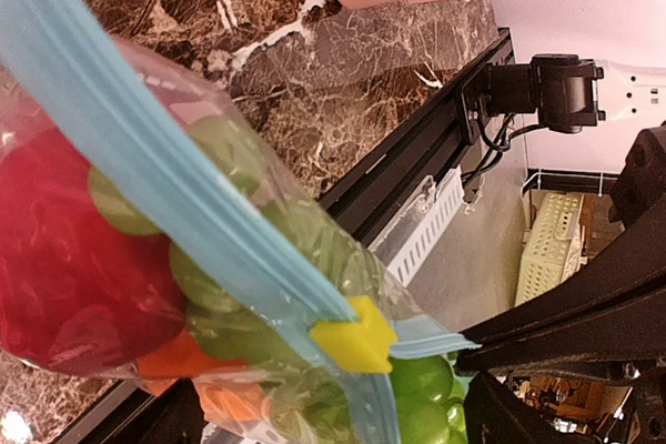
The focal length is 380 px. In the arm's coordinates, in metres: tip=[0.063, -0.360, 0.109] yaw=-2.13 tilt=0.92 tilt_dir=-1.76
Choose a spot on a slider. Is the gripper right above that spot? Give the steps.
Slider: at (357, 335)
Going straight down, the gripper lands at: (334, 398)
Gap right in the image ≈ -0.017 m, ignoring height (the point only appears right of the landing spot because of the viewpoint)
Gap up in the image ≈ 0.032 m
Image right, in the arm's axes = (cos(yaw), sin(yaw)) = (cos(-2.13), sin(-2.13)) = (-0.531, -0.848)
Image up, in the arm's axes = (-sin(yaw), cos(yaw)) = (0.848, -0.531)
Move = gap right × image right + gap up × image up = -0.017 × (-0.531, -0.848) + 0.032 × (0.848, -0.531) = (0.036, -0.003) m
New position = tip + move = (0.063, -0.360) + (0.036, -0.003) = (0.099, -0.363) m
Distance to move = √(0.036² + (-0.003)²) = 0.036 m
Lined up (within 0.02 m)? 0.036 ≥ 0.02, so no
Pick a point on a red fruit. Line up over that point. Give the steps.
Red fruit: at (58, 262)
Going straight down, the gripper lands at: (334, 398)
Gap right in the image ≈ -0.055 m
Gap up in the image ≈ 0.047 m
Image right, in the arm's axes = (cos(yaw), sin(yaw)) = (cos(-2.13), sin(-2.13)) = (-0.531, -0.848)
Image up, in the arm's axes = (-sin(yaw), cos(yaw)) = (0.848, -0.531)
Move = gap right × image right + gap up × image up = -0.055 × (-0.531, -0.848) + 0.047 × (0.848, -0.531) = (0.069, 0.022) m
New position = tip + move = (0.063, -0.360) + (0.069, 0.022) = (0.132, -0.338) m
Distance to move = √(0.069² + 0.022²) = 0.072 m
Already lined up (within 0.02 m)? 0.072 ≥ 0.02, so no
